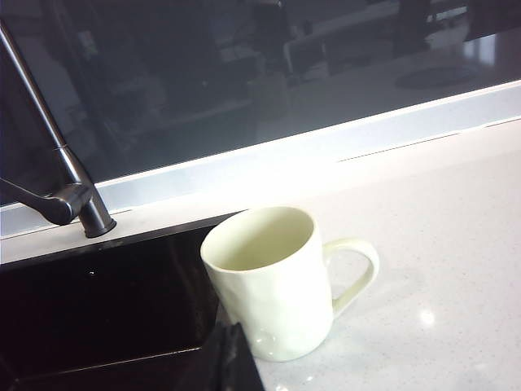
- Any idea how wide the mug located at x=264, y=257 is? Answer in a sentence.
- My estimate is 9.5 centimeters.
